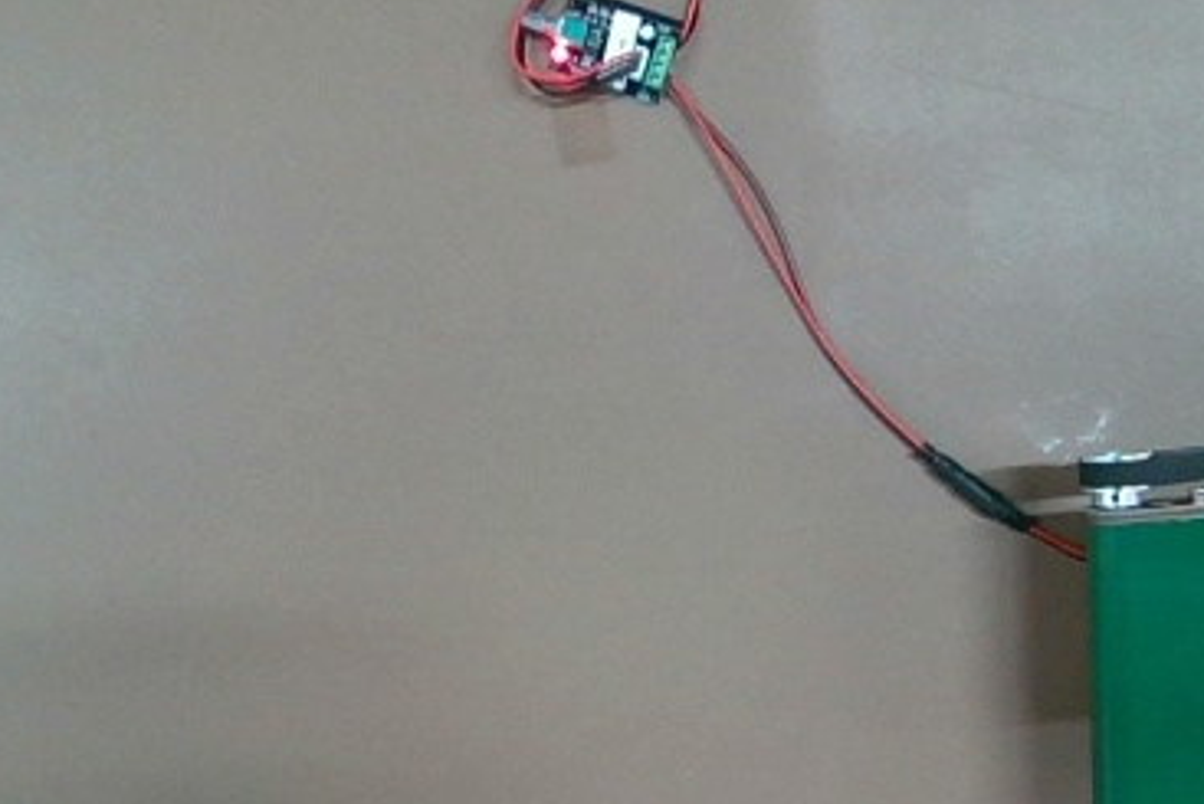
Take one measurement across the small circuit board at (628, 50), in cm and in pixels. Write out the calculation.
True size ≈ 5.0 cm
Edges: (554, 26), (669, 64)
Apparent size = √((669 - 554)² + (64 - 26)²) = 121 px
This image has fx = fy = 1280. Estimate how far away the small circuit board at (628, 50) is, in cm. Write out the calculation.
Distance from the camera = focal length · true size / apparent size = 1280 · 5.0 / 121 = 52.9 cm
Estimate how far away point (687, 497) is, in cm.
56.3
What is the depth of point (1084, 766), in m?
0.581
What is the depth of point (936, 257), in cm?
54.6
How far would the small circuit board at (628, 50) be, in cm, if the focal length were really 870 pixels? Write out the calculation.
Distance from the camera = focal length · true size / apparent size = 870 · 5.0 / 121 = 36.0 cm
